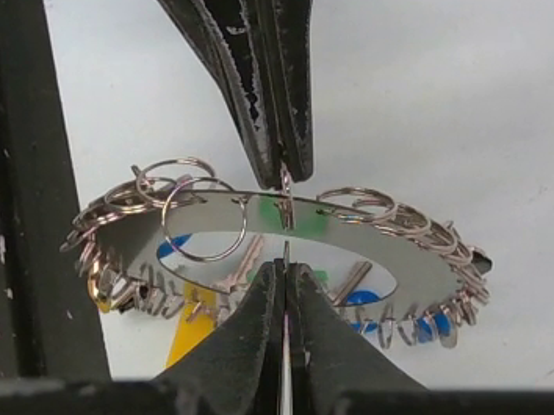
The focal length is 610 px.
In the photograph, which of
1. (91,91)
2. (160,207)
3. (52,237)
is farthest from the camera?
(91,91)

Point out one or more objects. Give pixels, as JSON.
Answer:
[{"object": "keyring", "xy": [410, 241]}]

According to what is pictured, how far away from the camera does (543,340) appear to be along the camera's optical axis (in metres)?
0.323

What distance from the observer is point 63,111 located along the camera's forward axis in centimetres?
36.4

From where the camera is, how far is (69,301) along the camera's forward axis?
328 millimetres

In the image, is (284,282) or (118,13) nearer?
(284,282)

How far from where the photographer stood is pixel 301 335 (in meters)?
0.097

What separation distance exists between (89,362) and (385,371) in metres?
0.268

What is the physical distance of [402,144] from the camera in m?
0.358

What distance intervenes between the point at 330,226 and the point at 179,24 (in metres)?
0.069

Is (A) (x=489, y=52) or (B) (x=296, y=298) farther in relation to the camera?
(A) (x=489, y=52)

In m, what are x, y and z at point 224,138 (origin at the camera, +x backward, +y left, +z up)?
(-0.356, 0.030, 0.040)

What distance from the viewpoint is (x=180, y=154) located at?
13.88 inches

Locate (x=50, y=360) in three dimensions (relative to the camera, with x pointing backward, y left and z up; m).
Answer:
(-0.318, 0.117, -0.079)

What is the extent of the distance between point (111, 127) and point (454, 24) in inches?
8.78

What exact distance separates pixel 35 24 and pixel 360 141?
0.215 m

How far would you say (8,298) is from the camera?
1.055 ft

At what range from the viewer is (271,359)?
0.088 meters
